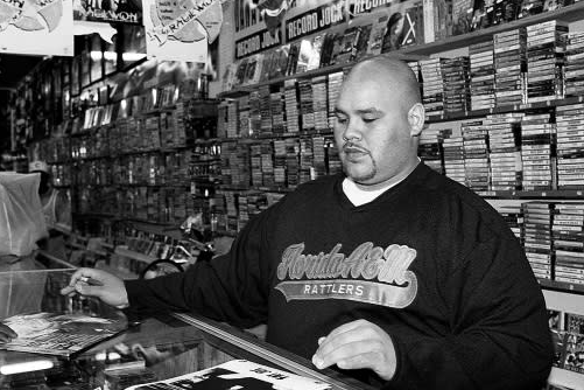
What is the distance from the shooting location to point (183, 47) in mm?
4137

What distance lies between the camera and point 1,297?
264cm

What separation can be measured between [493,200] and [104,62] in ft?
26.1

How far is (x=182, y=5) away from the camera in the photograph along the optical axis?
407 centimetres

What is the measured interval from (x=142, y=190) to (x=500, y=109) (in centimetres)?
590

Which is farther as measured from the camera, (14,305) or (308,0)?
(308,0)

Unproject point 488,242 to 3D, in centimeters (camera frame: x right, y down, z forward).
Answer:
(52, 13, 182)

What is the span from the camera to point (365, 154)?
2088 mm

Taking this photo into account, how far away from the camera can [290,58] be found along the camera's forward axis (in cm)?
536

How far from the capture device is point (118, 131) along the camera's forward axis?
9.23m

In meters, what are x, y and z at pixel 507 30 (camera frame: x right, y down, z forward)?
(1.11, -0.84, 3.55)

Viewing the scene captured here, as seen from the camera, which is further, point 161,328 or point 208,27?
point 208,27

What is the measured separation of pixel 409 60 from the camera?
4205 millimetres

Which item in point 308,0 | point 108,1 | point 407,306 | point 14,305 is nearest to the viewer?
point 407,306

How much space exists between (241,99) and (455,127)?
92.8 inches

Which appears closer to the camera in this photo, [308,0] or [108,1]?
[108,1]

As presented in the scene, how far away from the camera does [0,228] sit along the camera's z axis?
13.8 ft

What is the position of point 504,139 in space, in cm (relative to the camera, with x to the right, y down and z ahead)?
(110, -29, 359)

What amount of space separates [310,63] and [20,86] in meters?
14.6

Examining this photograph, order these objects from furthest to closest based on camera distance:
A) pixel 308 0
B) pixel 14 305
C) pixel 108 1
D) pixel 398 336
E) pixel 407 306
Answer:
pixel 308 0 → pixel 108 1 → pixel 14 305 → pixel 407 306 → pixel 398 336

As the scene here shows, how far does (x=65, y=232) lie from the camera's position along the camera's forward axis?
7.70 m

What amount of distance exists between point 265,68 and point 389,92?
3.78 m

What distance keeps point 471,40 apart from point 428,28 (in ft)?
0.96
